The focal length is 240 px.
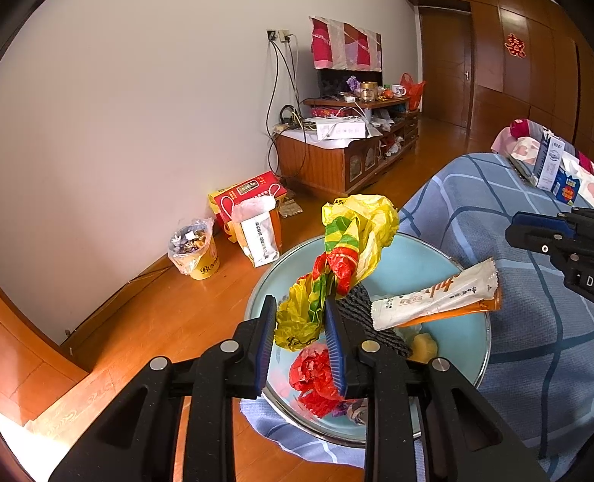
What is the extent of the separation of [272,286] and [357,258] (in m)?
0.13

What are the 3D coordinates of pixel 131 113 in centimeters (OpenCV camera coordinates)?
(-70.5, -54.6, 70.9)

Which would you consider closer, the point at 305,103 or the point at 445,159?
the point at 305,103

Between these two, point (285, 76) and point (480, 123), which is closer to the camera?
point (285, 76)

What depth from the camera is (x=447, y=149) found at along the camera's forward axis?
2074 millimetres

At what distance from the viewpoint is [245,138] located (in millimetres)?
1211

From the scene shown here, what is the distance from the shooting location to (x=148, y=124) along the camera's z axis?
79.5cm

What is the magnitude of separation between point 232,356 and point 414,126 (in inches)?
93.65

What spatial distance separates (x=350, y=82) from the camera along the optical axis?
1.33 metres

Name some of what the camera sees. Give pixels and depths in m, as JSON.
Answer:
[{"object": "paper bag", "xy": [260, 233], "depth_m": 0.970}, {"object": "yellow bucket", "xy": [195, 257], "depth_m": 0.926}, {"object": "wooden floor", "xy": [164, 318], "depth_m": 0.885}, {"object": "crumpled yellow plastic bag", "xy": [348, 261], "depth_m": 0.117}, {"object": "light blue basin", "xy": [463, 325], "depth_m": 0.185}]

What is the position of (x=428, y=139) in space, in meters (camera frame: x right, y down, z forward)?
(1.546, -1.212, 2.296)

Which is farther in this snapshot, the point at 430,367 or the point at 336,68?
the point at 336,68

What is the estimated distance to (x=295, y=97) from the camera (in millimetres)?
1323

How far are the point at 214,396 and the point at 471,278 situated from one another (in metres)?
0.21

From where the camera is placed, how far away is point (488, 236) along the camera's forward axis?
21.0 centimetres

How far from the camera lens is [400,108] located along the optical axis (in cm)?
160.0

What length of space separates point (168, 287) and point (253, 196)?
608 millimetres

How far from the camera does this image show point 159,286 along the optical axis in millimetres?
1017
